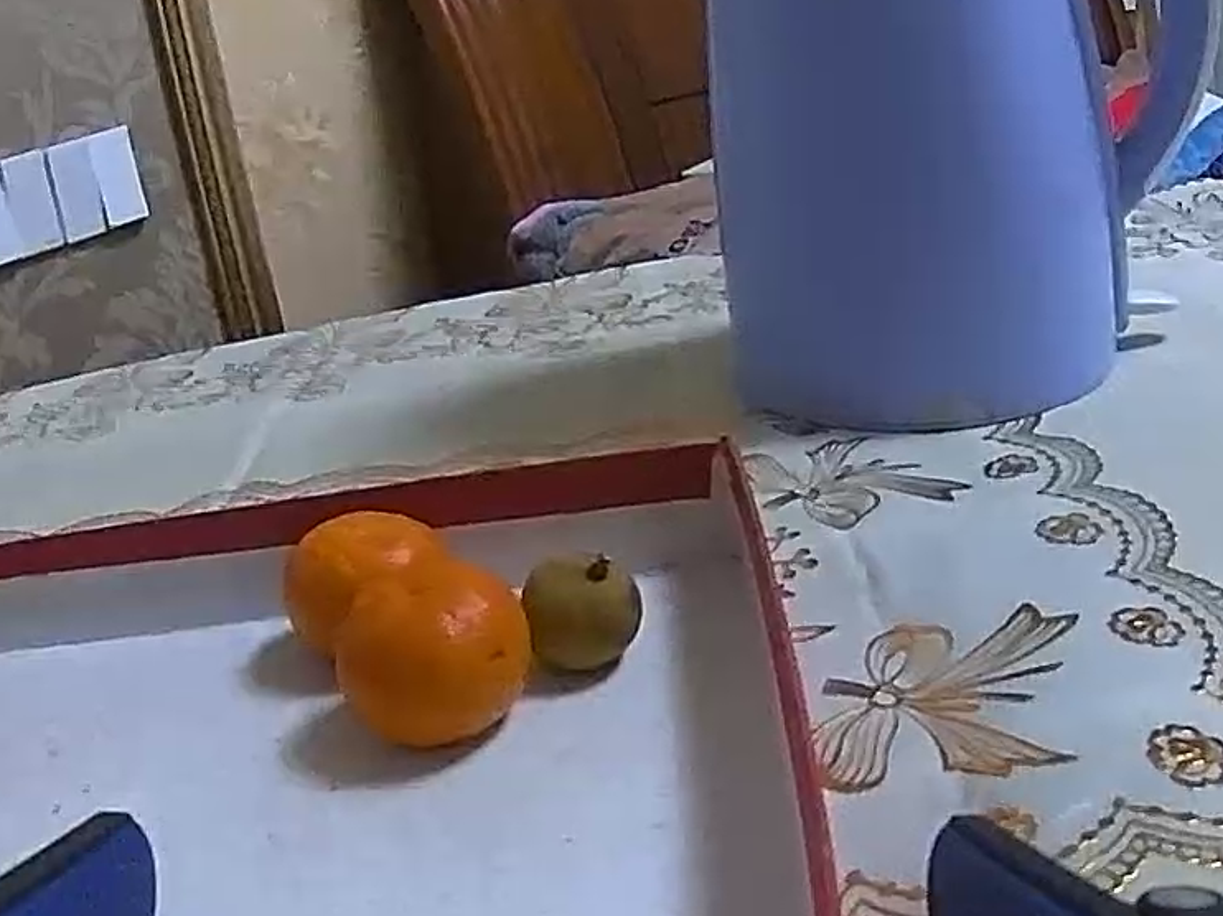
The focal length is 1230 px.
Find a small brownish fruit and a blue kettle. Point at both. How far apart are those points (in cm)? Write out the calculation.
Small brownish fruit: pixel (579, 602), depth ≈ 28.5 cm
Blue kettle: pixel (927, 185), depth ≈ 38.1 cm
Difference in the image plane ≈ 17.6 cm
Depth difference = 38.1 − 28.5 = 9.6 cm
Distance = √(difference in the image plane² + depth difference²) = √(17.6² + 9.6²) = 20.0 cm
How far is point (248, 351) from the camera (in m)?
0.681
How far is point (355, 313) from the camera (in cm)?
131.3
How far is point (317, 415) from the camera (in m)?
0.535
